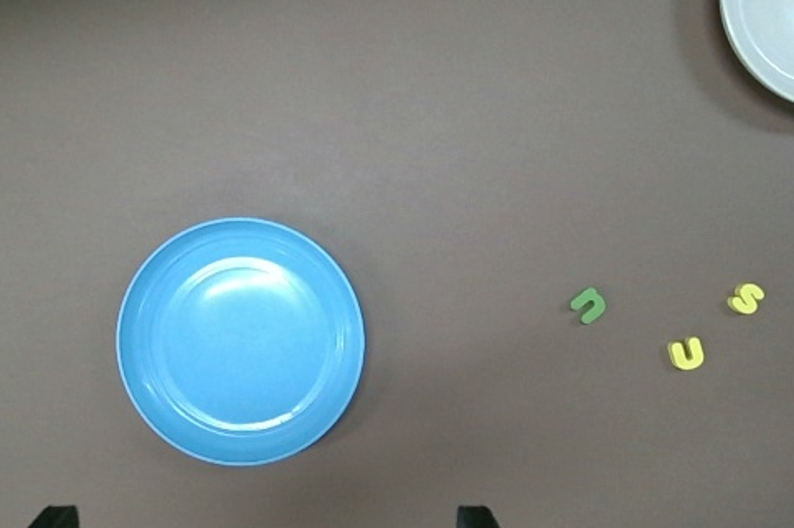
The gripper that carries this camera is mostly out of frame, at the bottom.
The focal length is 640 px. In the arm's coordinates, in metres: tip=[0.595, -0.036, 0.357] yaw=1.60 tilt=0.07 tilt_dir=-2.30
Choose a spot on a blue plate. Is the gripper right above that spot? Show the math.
Blue plate: pixel (240, 340)
Where the gripper would land: (320, 336)
Error right in the image: about -0.066 m
Error up in the image: about -0.003 m
Image right, in the arm's axes = (cos(yaw), sin(yaw)) = (cos(1.60), sin(1.60)) = (-0.029, 1.000)
Image up, in the arm's axes = (-sin(yaw), cos(yaw)) = (-1.000, -0.029)
Move = error right * image right + error up * image up = -0.066 * (-0.029, 1.000) + (-0.003) * (-1.000, -0.029) = (0.005, -0.066) m
Target = tip + move = (0.595, -0.036) + (0.005, -0.066) = (0.600, -0.102) m
Length of the move = sqrt(0.005^2 + (-0.066)^2) = 0.066 m
Lined up (within 0.02 m)? 0.066 >= 0.02, so no
